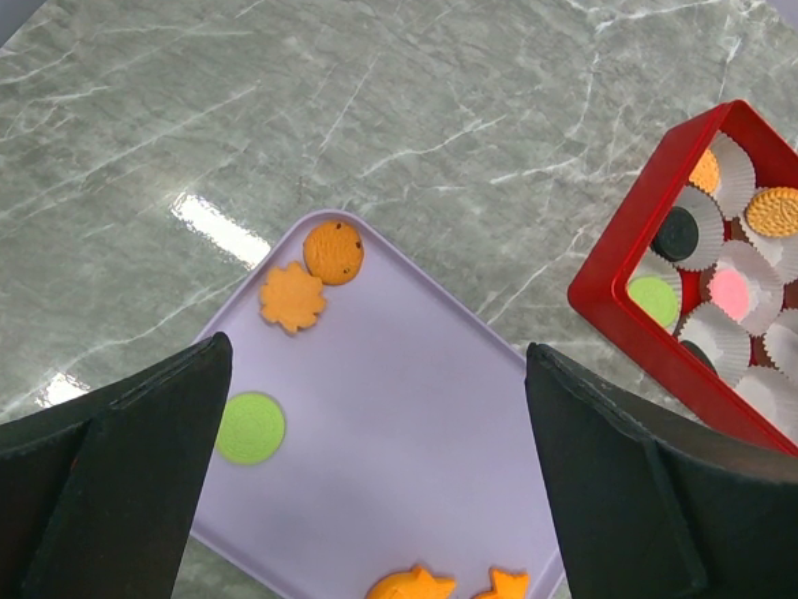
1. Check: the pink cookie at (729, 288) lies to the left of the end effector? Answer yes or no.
no
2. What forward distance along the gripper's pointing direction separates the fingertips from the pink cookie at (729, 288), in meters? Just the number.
0.211
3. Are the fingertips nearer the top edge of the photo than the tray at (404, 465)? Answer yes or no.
yes
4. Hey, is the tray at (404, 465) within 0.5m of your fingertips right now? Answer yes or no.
yes
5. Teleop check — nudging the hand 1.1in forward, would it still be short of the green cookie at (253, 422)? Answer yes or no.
yes
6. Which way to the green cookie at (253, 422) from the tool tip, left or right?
left
